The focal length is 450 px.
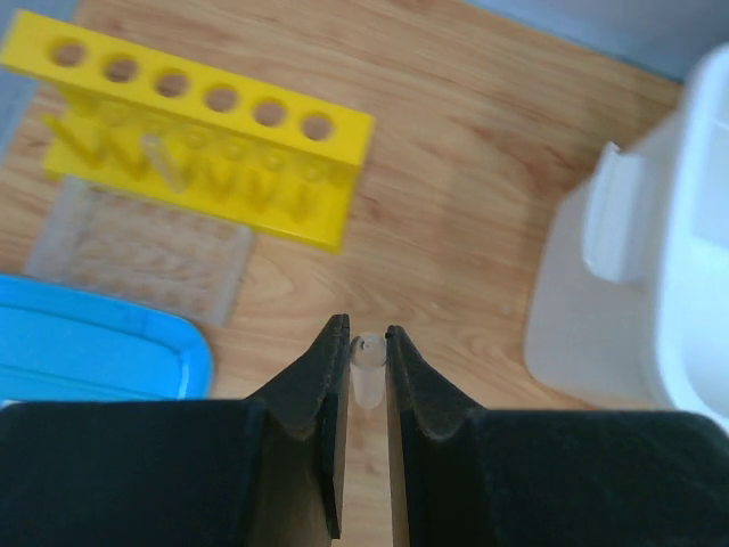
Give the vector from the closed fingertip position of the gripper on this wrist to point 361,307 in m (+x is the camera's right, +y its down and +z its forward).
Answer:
(-0.007, 0.006, 0.218)

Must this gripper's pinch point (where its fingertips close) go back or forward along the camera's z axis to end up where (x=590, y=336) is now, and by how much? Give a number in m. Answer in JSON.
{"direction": "forward", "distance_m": 0.135}

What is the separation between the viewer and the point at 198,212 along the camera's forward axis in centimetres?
35.2

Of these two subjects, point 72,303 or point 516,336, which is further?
point 516,336

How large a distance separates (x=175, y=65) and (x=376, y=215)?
185 millimetres

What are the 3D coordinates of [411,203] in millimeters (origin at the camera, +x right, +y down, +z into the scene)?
(35, -65, 393)

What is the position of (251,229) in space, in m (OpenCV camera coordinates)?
(-0.098, -0.039, 0.361)

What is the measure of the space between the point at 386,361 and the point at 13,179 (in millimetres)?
364

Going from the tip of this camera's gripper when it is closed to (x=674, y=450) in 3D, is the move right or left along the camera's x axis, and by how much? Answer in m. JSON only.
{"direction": "right", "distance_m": 0.023}

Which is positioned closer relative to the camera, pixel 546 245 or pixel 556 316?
pixel 556 316

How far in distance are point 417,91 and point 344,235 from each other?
0.158 m

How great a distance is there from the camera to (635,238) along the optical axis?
24.8cm

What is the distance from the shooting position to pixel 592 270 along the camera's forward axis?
25.2 centimetres

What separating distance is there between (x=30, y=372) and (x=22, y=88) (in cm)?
23.4

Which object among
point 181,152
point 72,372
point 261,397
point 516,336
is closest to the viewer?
point 261,397

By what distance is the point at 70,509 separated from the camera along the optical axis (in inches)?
1.17

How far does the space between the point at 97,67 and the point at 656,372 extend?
14.07 inches

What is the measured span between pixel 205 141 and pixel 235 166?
30mm

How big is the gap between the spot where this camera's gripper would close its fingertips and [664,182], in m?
0.194

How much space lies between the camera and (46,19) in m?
0.273

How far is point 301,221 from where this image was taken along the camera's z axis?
0.359 meters

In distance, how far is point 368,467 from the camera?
34.4 cm

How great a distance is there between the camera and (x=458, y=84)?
0.426m

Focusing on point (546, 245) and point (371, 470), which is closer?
point (371, 470)

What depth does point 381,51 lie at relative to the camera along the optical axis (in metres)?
0.418

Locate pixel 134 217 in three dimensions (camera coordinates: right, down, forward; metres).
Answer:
(-0.185, -0.047, 0.346)

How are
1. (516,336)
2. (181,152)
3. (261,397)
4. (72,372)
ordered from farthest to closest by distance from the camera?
(516,336) > (181,152) > (72,372) > (261,397)
